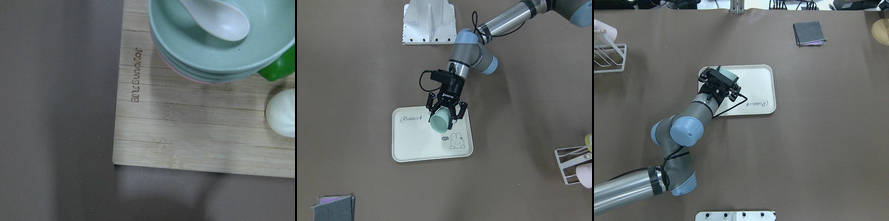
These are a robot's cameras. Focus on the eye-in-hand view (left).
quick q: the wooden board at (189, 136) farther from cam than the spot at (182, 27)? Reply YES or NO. YES
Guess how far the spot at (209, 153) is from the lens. 307 mm
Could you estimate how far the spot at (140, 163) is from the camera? 308 mm
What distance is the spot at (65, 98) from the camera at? 316 mm
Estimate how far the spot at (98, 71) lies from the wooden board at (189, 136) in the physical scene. 151 mm
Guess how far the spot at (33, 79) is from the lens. 317 mm
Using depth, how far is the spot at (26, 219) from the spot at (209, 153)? 270 mm
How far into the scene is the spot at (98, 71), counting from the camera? 314 mm
